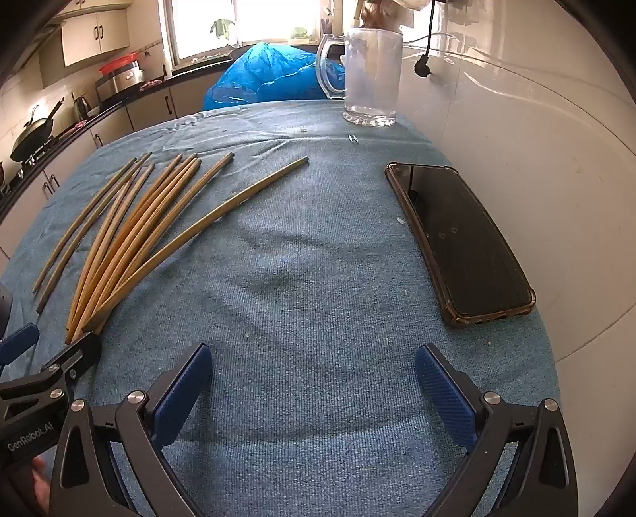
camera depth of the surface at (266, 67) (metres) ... 0.49
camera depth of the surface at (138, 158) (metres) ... 0.27
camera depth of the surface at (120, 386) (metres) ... 0.10
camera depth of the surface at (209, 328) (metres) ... 0.12
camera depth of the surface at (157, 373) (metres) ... 0.10
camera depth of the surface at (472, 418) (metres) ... 0.06
